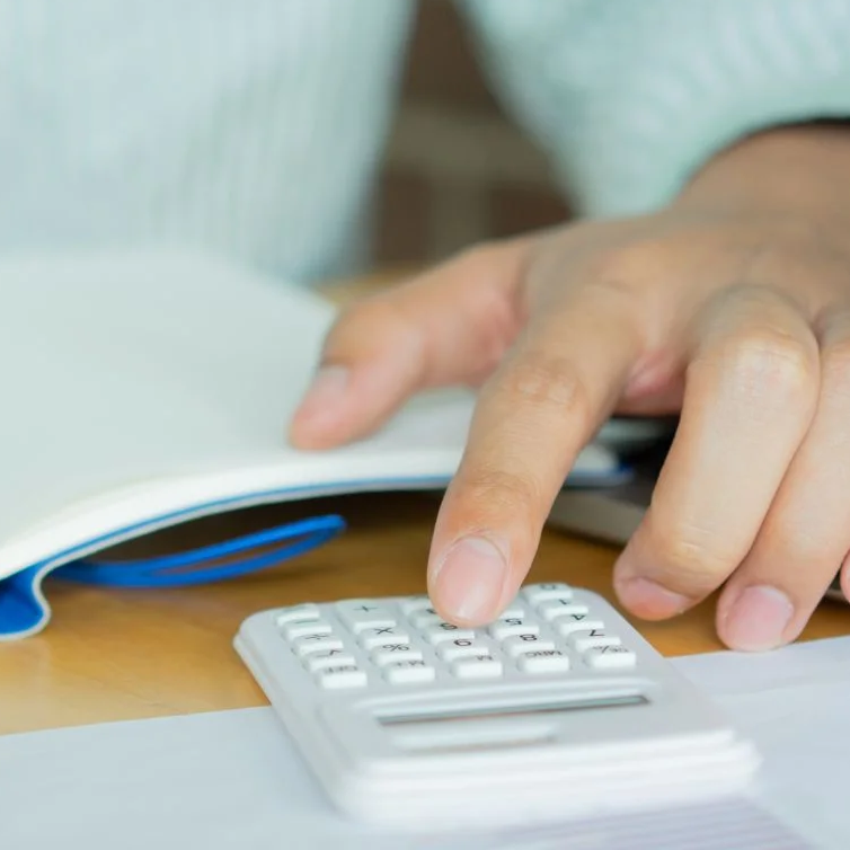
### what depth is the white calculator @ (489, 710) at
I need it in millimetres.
440 mm

